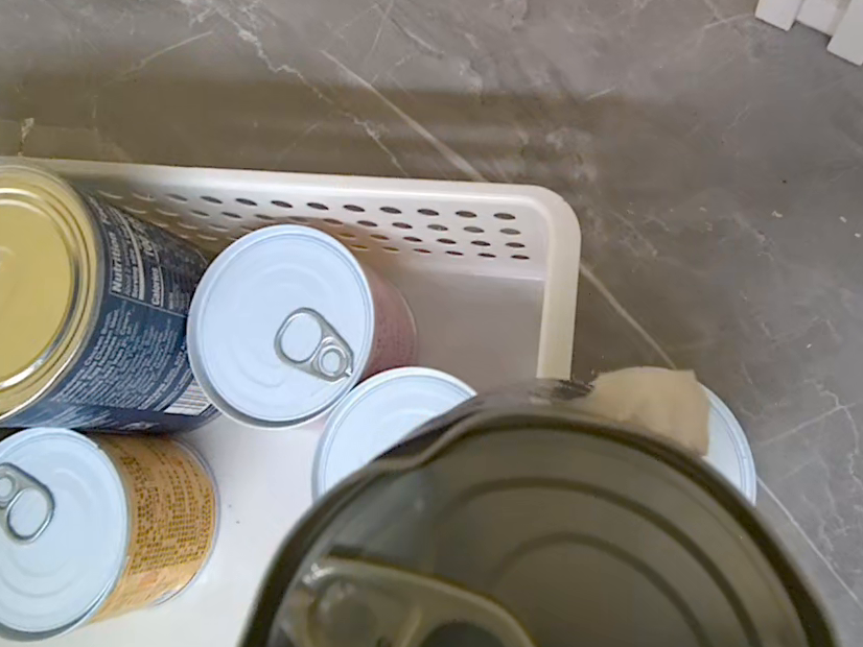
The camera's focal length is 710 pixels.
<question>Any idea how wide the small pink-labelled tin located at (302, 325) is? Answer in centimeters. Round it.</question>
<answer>8 centimeters.</answer>
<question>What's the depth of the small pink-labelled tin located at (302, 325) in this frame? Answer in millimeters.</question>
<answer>274 millimeters.</answer>
